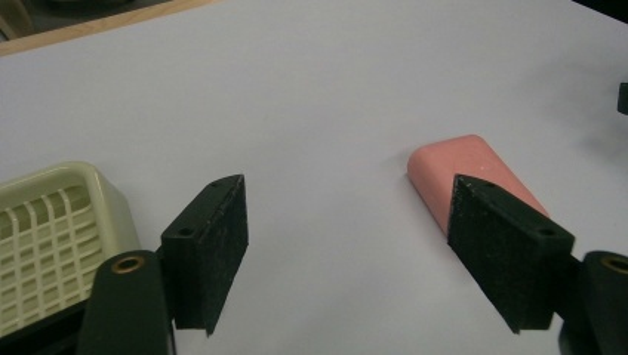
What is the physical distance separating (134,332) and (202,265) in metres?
0.020

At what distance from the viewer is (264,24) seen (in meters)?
0.337

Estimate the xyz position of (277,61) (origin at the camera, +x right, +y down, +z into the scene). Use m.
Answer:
(-0.034, -0.109, 0.301)

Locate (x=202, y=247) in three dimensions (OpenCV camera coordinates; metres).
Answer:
(-0.024, 0.015, 0.069)

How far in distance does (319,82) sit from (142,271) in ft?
0.813

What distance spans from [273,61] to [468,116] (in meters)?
0.180

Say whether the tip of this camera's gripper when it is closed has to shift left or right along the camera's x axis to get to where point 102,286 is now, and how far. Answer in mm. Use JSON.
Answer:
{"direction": "left", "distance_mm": 49}

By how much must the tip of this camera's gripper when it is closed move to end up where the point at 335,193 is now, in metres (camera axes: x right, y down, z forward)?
(0.005, 0.003, 0.104)

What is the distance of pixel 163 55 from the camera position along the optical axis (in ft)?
0.990

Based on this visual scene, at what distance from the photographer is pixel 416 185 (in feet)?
0.695

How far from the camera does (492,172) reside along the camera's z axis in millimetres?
195

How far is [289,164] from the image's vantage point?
0.757 ft

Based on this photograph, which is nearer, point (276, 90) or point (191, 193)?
point (191, 193)

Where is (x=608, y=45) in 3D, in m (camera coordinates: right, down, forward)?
(0.305, -0.138, 0.332)

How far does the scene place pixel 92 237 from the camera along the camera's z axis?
0.176 meters

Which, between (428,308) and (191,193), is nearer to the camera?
(428,308)

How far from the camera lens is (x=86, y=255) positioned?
17.1cm

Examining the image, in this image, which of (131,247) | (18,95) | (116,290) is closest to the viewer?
(116,290)

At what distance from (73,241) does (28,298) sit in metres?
0.031

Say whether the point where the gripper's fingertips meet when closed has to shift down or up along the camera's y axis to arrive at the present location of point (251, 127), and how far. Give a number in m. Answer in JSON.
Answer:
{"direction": "up", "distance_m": 0.046}

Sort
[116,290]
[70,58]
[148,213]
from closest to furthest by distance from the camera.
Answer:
[116,290], [148,213], [70,58]

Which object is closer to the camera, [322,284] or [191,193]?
[322,284]

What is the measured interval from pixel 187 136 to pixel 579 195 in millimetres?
286

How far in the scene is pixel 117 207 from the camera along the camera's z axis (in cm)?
18.5

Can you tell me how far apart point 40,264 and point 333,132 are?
197 mm

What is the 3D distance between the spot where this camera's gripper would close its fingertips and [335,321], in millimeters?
90

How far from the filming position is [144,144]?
0.239m
